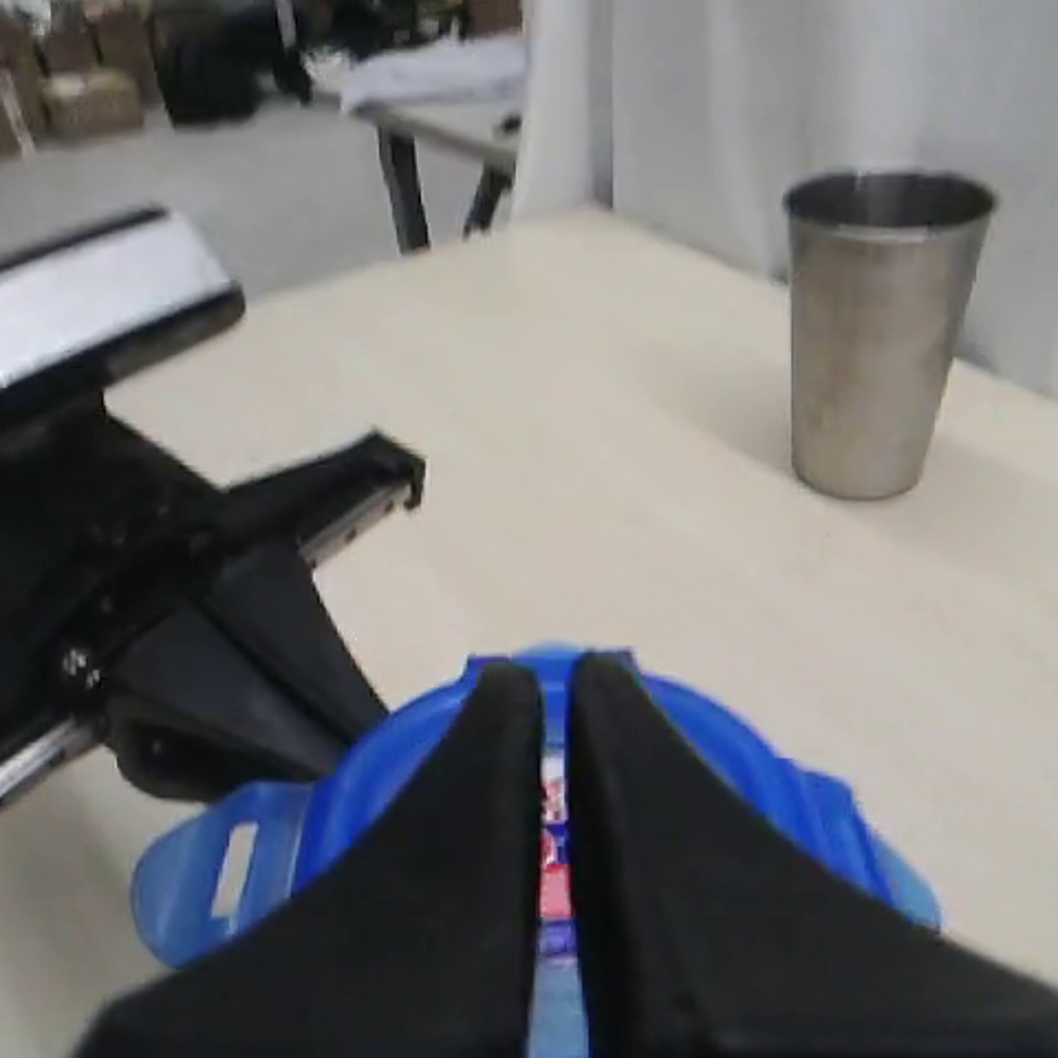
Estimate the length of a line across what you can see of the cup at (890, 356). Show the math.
Physical span ≈ 15.3 cm
Edge pixels: (890, 173), (890, 494)
Span in pixels = 494 - 173 = 321 px
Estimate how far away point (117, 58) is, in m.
2.548
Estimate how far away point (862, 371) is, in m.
0.494
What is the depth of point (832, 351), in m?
0.497
